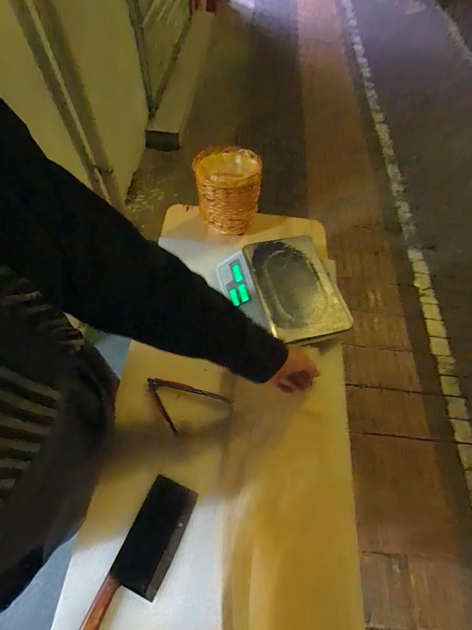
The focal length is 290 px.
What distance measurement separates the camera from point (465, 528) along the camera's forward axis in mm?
1257

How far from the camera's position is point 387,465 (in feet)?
4.921

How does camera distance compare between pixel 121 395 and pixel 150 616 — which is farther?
pixel 121 395

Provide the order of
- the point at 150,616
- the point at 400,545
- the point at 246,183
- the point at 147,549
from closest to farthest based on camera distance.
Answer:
the point at 150,616
the point at 147,549
the point at 246,183
the point at 400,545

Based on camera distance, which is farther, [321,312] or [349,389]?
[349,389]

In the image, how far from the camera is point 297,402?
2.277ft

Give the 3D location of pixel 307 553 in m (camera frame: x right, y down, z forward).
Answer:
(0.159, 0.528, 0.635)

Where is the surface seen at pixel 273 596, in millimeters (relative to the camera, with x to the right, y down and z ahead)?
(76, 568, 580)

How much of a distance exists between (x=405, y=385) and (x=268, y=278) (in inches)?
51.69

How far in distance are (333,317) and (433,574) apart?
54.69 inches

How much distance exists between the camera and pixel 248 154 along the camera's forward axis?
86.2 cm

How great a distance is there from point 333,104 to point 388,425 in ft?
5.000

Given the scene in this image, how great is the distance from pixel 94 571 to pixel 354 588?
563mm

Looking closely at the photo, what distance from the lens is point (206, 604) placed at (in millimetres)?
554

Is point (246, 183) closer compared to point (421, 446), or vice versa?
point (246, 183)

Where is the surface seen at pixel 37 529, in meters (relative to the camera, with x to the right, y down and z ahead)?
(-0.235, 0.254, 0.339)

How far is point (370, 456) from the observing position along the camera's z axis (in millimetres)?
1577

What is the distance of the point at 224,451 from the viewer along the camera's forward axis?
691 millimetres

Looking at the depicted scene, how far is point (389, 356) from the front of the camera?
1644 mm

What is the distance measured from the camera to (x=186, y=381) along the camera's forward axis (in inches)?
29.28

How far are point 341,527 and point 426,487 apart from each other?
1.069 metres

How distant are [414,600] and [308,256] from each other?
1.540m

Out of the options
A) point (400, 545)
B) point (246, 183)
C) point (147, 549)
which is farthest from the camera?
point (400, 545)
